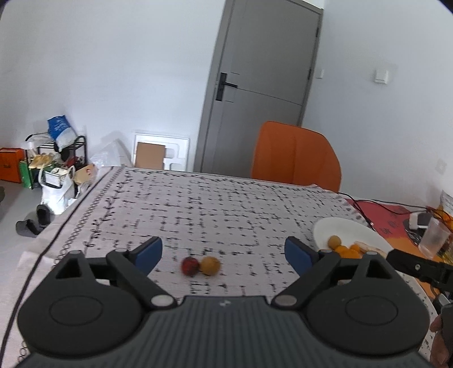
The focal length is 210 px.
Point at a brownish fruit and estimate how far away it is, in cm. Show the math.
Pixel: (209, 265)
Endpoints: (199, 264), (220, 267)
Apparent size = √((220 - 199)² + (267 - 264)²) = 21 px
Real size ≈ 2.6 cm
Depth = focal length · real size / apparent size = 210 · 2.6 / 21 = 26.0 cm
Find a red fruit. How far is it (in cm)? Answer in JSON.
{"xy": [189, 265], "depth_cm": 25.3}
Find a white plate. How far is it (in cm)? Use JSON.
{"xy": [351, 231], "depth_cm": 38.2}
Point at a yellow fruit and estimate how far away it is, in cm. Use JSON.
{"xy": [334, 242], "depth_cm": 34.2}
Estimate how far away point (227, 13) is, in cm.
125.6
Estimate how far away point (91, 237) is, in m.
0.27
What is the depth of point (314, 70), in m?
1.53
